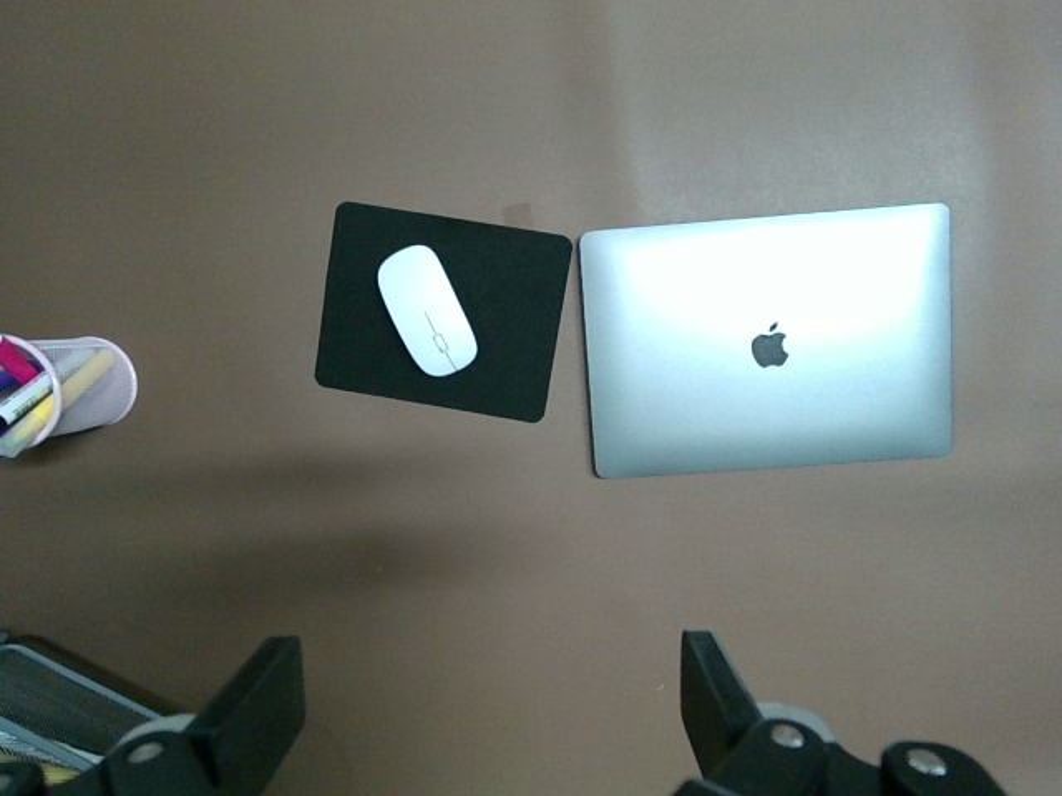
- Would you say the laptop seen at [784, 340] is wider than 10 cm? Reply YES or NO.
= YES
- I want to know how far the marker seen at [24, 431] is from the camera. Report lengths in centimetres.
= 47.5
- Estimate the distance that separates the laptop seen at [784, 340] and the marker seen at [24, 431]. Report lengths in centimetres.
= 59.7
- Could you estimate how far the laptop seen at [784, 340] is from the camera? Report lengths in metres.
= 0.537
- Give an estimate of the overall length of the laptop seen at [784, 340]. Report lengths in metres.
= 0.300
